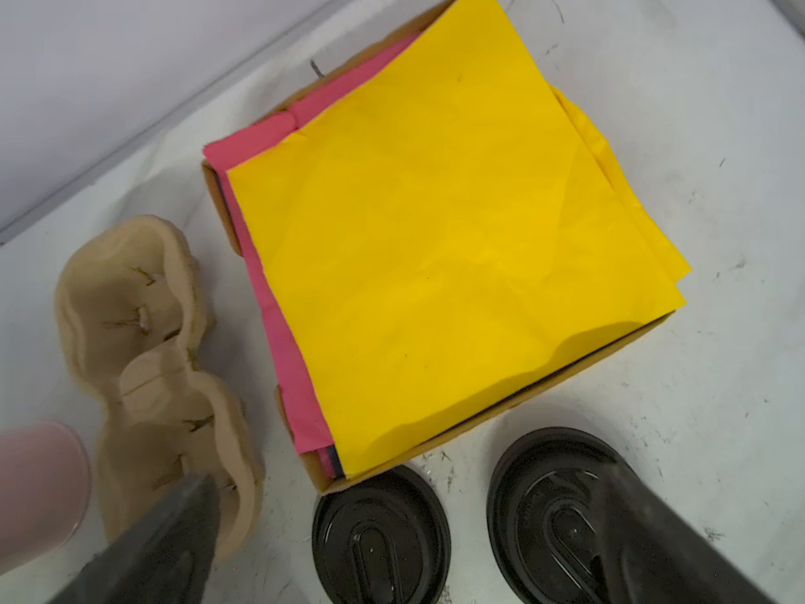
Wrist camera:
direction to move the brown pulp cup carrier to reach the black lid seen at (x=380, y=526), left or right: right
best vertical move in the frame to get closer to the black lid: down
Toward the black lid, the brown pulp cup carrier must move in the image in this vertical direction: down.
